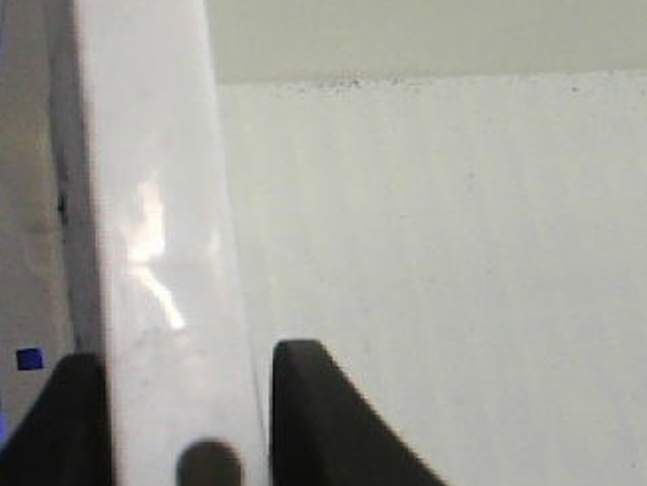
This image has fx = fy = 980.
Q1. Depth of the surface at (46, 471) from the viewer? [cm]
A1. 8.7 cm.

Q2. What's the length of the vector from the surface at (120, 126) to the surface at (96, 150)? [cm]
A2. 0.4 cm.

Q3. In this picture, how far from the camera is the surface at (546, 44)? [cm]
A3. 36.1 cm.

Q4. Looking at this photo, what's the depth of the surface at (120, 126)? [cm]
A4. 10.1 cm.

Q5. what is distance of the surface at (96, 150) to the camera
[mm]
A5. 99 mm.

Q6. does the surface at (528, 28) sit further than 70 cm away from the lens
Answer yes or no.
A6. No.

